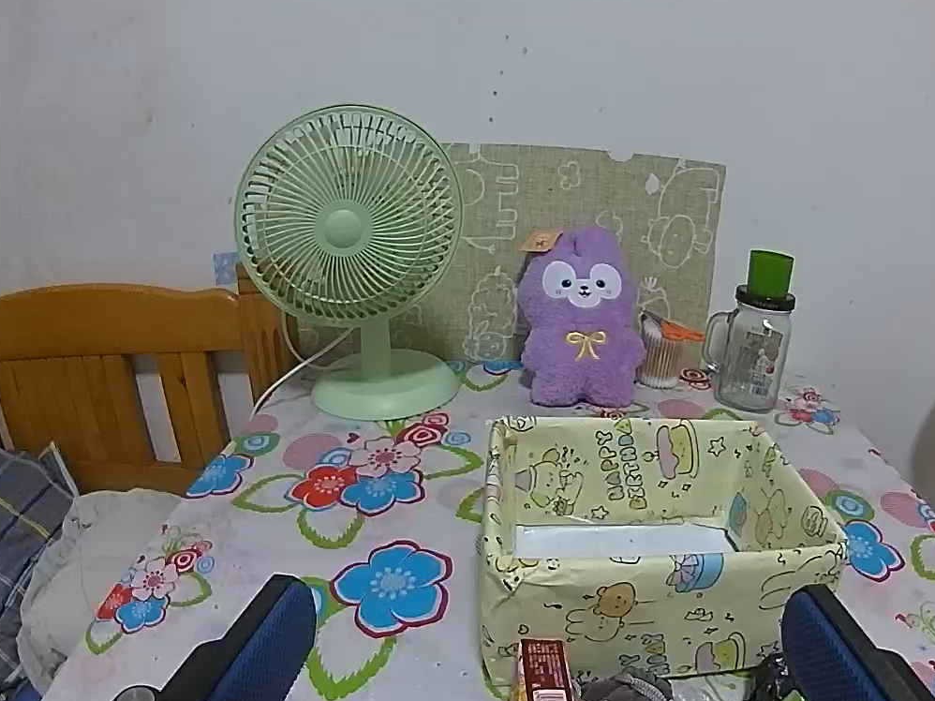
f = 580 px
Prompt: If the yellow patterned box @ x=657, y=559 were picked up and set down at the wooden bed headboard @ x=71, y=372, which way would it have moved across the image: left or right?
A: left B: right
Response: A: left

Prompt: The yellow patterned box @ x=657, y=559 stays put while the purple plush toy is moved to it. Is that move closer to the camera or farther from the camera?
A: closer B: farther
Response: A: closer

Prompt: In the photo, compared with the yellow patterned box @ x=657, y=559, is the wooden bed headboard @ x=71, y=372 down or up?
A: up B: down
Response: A: up

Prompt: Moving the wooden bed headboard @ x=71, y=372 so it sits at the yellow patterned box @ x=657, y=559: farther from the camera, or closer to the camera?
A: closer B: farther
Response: A: closer

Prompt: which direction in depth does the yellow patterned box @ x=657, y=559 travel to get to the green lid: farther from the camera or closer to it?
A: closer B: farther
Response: B: farther

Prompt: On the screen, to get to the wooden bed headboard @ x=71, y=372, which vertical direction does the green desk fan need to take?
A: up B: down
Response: B: down

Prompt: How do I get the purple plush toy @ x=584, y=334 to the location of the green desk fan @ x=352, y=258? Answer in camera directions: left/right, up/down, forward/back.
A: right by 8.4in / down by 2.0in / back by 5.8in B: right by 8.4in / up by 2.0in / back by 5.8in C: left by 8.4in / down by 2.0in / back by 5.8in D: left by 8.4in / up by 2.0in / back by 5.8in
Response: D: left by 8.4in / up by 2.0in / back by 5.8in

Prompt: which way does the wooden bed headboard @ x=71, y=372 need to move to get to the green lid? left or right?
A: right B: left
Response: A: right

